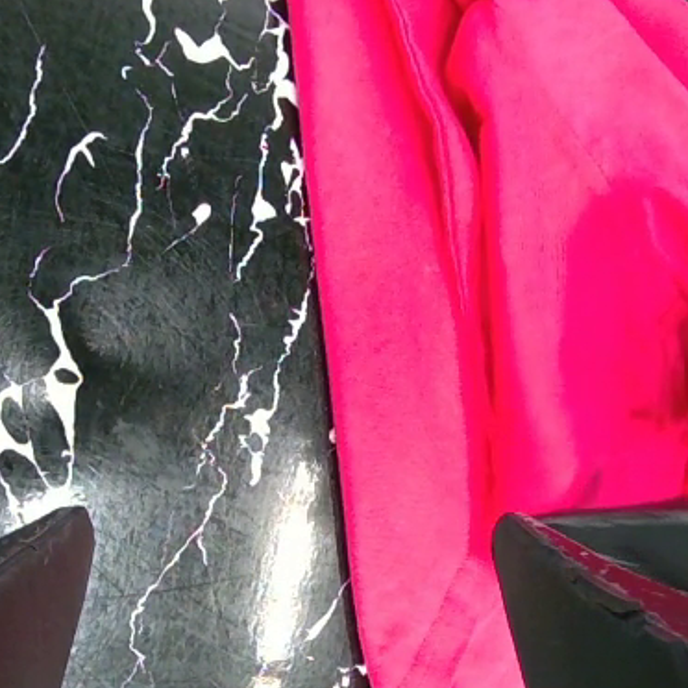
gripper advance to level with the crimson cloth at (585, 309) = 5.7 inches.
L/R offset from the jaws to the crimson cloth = 4.5 inches to the right.
